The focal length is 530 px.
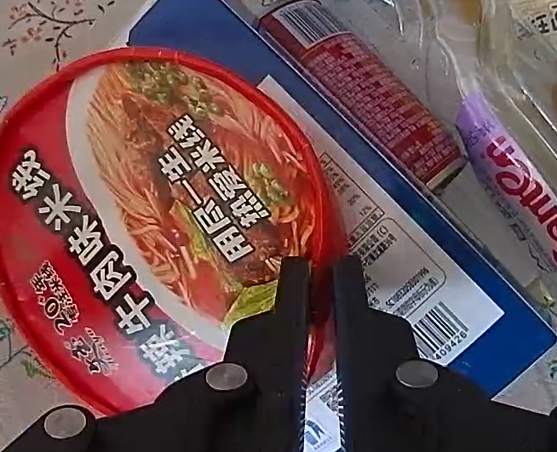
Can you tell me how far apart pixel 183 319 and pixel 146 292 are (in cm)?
1.3

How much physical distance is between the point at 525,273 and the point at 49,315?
0.18m

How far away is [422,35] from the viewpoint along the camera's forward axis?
159 millimetres

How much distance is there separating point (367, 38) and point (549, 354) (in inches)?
5.67

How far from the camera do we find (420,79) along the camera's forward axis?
0.562ft

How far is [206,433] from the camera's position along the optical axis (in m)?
0.07

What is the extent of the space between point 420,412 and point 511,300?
60mm

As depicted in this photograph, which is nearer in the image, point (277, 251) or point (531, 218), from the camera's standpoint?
point (277, 251)

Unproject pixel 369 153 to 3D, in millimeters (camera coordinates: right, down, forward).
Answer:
(24, -19, 133)

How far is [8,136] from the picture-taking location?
5.72 inches

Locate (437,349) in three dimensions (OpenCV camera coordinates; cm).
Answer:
(3.9, 3.2, 12.6)

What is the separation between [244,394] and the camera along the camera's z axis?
0.265ft

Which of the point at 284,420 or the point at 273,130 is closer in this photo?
the point at 284,420

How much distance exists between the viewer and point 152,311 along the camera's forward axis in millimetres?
139

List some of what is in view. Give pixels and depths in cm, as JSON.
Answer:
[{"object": "red noodle-bowl lid", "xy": [156, 204], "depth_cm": 13.7}]

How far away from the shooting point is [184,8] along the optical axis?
0.499 feet

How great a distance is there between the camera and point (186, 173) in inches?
5.30

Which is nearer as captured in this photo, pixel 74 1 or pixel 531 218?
pixel 531 218
